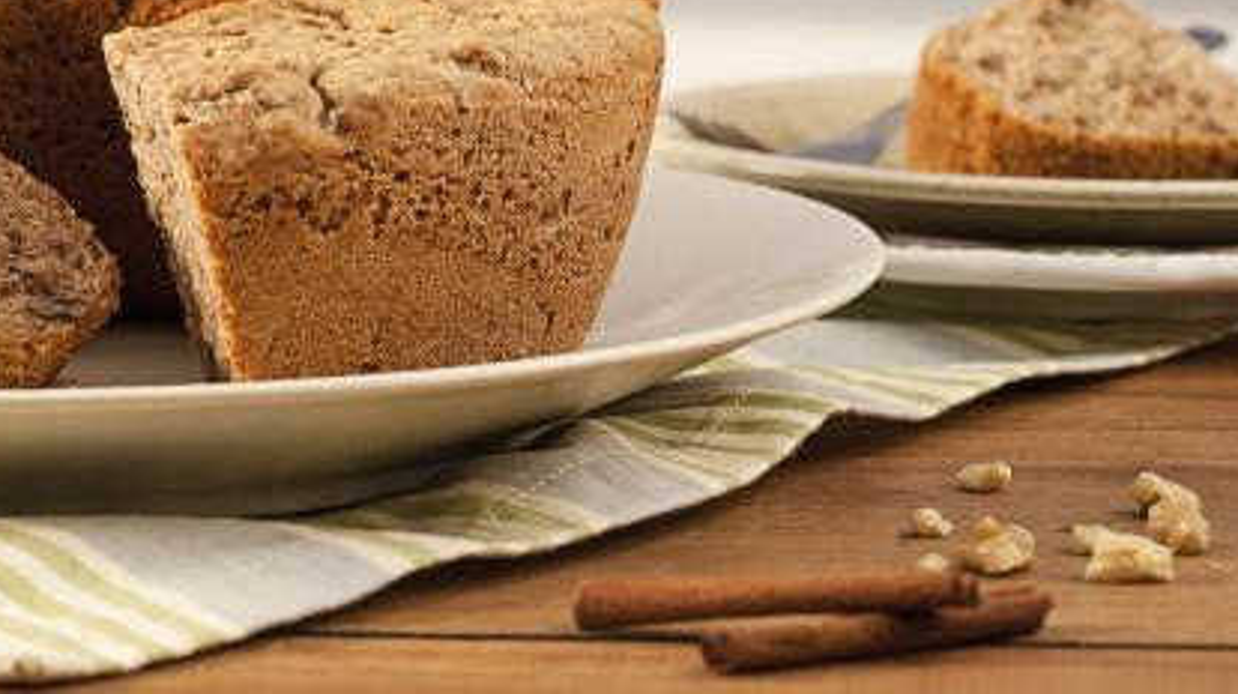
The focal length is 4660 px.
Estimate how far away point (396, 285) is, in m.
0.876
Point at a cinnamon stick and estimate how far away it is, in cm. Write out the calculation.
Position in the image: (764, 596)
Endpoints: (578, 605), (976, 587)
Apparent size = √((976 − 578)² + (605 − 587)²) = 398 px
True size ≈ 6.5 cm
Depth = focal length × true size ÷ apparent size = 4660 × 6.5 ÷ 398 = 76.1 cm
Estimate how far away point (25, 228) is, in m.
0.876
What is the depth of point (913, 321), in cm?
100.2
